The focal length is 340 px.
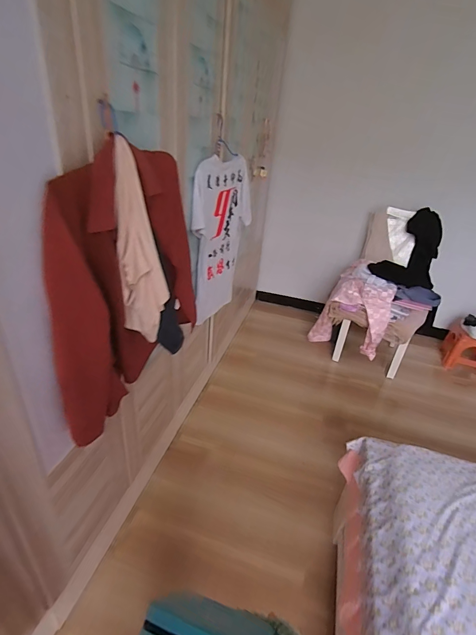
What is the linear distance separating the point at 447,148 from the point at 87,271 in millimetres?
2432

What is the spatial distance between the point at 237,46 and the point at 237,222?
0.623 metres

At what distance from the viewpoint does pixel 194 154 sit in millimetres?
1143

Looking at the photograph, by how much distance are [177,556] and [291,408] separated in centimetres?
119.3

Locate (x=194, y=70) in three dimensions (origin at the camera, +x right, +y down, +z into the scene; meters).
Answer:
(-0.129, -0.736, 1.014)

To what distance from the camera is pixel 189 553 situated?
4.103 feet

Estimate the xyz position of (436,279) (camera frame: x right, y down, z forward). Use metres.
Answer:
(1.484, -0.284, 2.548)

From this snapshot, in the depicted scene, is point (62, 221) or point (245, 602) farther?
point (245, 602)

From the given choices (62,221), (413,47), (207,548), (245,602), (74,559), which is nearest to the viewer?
(62,221)

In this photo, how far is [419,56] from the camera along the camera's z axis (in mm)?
2000

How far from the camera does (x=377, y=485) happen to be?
3.184 ft

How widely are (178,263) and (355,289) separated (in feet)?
3.976

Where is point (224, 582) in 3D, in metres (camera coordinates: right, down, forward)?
(-0.046, 0.905, 1.162)

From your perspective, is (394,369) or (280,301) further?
(280,301)

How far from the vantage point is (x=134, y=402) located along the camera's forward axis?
1.133 m

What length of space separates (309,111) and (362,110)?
0.341 meters

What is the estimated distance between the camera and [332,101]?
220.2cm

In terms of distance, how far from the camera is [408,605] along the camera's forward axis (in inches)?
27.92

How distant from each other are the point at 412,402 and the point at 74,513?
2.062 metres

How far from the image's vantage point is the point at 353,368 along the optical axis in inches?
84.07

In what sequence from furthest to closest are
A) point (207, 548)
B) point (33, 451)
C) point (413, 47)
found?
point (413, 47) > point (207, 548) > point (33, 451)

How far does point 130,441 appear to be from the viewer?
3.768 ft

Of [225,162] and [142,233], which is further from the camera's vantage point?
[225,162]
